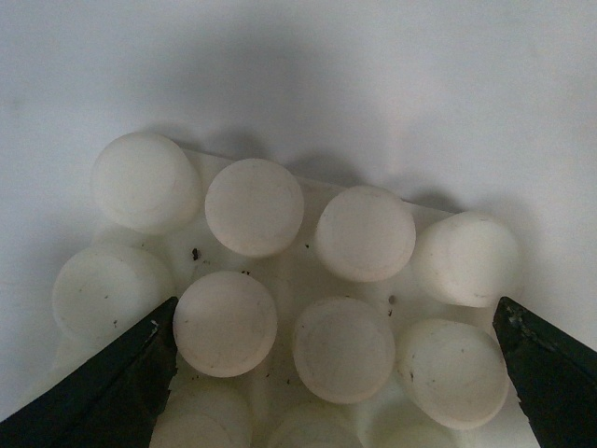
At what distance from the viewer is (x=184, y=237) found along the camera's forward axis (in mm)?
110

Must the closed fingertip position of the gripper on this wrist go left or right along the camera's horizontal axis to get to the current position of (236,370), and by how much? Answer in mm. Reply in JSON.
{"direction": "left", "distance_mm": 23}

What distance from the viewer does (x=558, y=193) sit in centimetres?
12.2

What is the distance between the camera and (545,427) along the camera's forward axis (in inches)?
3.27

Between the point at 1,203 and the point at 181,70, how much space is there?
7.3 centimetres

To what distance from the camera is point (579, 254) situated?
0.120m

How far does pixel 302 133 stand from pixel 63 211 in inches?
3.19

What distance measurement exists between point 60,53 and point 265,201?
0.311 ft

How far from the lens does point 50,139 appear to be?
121 millimetres

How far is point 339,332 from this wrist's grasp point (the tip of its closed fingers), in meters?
0.010

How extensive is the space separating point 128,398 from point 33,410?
1.7 cm

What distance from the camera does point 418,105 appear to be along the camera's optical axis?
125mm

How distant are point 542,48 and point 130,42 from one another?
0.470 feet

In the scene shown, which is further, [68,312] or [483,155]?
[483,155]

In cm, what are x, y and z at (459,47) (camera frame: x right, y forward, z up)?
(5.6, 12.8, 6.3)

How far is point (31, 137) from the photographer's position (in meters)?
0.121

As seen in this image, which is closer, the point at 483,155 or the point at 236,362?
the point at 236,362

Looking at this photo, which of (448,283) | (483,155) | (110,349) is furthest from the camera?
(483,155)

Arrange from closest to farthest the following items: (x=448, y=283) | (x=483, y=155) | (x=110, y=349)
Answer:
(x=110, y=349)
(x=448, y=283)
(x=483, y=155)

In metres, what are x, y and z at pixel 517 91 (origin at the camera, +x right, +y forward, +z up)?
(0.075, 0.126, 0.047)

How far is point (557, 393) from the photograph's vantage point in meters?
0.079

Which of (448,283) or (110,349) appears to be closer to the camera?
(110,349)

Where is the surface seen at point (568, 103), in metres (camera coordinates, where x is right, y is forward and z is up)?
(0.092, 0.126, 0.043)

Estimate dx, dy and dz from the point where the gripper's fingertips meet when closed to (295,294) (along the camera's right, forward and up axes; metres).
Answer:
(-0.009, 0.009, 0.003)

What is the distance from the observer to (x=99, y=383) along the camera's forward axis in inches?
2.68

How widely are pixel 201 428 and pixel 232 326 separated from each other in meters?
0.025

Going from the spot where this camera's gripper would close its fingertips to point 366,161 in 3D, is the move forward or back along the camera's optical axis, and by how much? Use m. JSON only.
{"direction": "forward", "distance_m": 0.022}
